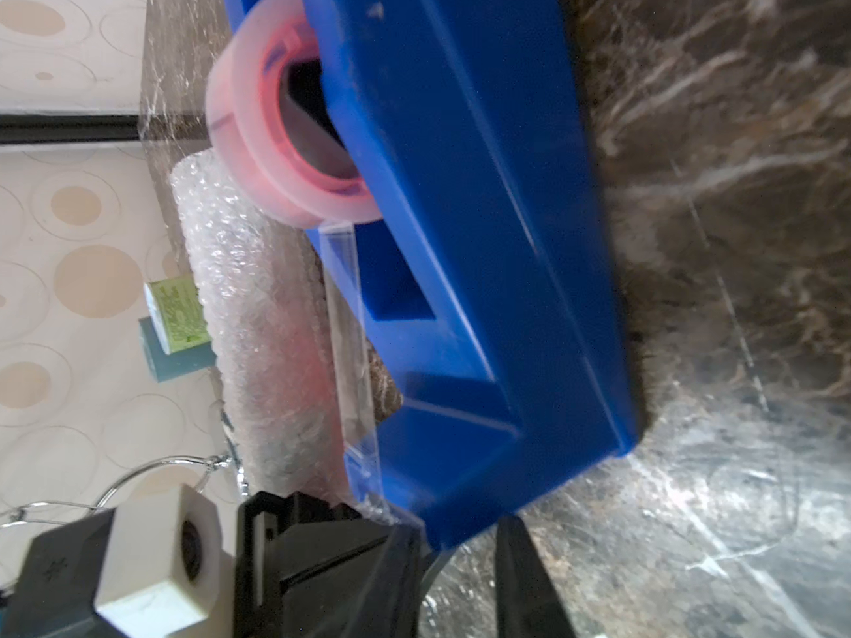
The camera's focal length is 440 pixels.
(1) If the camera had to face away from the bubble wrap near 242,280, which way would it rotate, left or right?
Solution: right
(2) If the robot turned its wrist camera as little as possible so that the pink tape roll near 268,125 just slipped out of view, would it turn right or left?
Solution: right
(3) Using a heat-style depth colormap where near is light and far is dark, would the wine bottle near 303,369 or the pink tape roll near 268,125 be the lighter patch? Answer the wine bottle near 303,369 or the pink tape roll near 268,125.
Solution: the pink tape roll
